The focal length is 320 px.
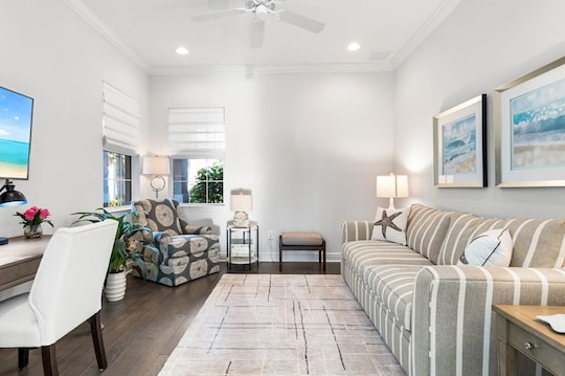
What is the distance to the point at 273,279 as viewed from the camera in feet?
12.7

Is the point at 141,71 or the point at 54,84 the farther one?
the point at 141,71

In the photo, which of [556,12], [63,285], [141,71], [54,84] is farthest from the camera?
[141,71]

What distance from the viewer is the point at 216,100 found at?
485cm

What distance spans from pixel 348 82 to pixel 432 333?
402 centimetres

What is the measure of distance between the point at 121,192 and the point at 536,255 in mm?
4407

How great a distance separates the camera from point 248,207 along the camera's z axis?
14.7ft

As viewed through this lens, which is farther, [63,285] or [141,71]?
[141,71]

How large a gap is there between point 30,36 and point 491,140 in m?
3.83

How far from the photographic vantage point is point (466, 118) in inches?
116

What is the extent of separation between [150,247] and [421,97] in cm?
360

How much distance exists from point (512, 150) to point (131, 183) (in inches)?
174

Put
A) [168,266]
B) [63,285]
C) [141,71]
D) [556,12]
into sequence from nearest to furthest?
[63,285], [556,12], [168,266], [141,71]

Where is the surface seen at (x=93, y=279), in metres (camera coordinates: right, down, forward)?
(-1.09, 0.53, 1.80)

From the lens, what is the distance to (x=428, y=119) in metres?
3.75

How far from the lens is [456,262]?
2.35 meters

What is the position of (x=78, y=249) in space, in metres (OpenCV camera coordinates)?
(-1.02, 0.31, 1.56)

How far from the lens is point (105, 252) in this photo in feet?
6.12

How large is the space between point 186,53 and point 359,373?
4128 mm

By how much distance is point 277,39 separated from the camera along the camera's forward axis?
3.90 m

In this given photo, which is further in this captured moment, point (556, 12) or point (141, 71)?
point (141, 71)

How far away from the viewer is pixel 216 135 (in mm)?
4864

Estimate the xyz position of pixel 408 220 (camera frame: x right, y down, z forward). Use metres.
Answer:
(1.37, 0.36, 3.56)
